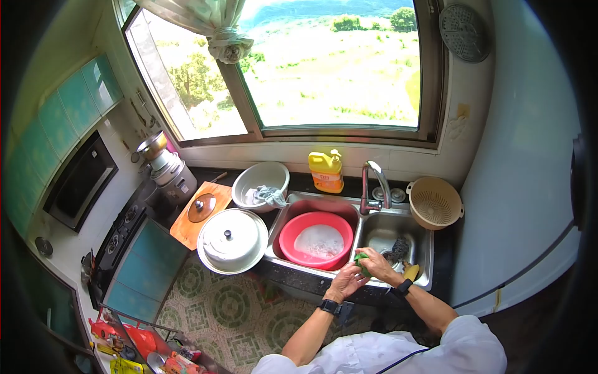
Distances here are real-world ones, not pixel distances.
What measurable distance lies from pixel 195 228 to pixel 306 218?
0.64 m

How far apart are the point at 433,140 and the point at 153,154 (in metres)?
1.48

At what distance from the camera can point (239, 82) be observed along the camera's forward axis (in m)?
0.77

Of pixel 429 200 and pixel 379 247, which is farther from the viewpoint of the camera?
pixel 379 247

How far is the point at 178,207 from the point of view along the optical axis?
1.41 m

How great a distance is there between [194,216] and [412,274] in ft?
3.88

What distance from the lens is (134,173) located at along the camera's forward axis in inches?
57.68

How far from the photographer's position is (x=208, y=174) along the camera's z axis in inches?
52.04

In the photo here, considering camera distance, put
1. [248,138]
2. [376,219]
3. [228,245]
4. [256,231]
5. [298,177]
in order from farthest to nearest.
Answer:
[298,177]
[248,138]
[376,219]
[256,231]
[228,245]

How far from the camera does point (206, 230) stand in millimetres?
793

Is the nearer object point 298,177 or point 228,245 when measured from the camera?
point 228,245

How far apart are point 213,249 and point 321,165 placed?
1.973ft

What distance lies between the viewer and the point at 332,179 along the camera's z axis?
34.06 inches

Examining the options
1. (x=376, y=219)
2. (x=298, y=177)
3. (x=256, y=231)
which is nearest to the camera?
(x=256, y=231)

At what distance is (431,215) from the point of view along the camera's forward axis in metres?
0.69

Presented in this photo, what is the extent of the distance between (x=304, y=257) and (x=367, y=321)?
0.74 metres

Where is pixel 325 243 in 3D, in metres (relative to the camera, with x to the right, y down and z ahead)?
(0.155, 0.312, 0.933)

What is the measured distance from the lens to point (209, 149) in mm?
1250

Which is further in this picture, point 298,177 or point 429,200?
point 298,177

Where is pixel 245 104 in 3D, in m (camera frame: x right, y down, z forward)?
(-0.241, -0.381, 0.859)

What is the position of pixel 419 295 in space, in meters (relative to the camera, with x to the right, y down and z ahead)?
(0.310, 0.282, 0.339)

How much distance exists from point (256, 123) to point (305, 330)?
35.37 inches

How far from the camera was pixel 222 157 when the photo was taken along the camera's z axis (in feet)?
4.03
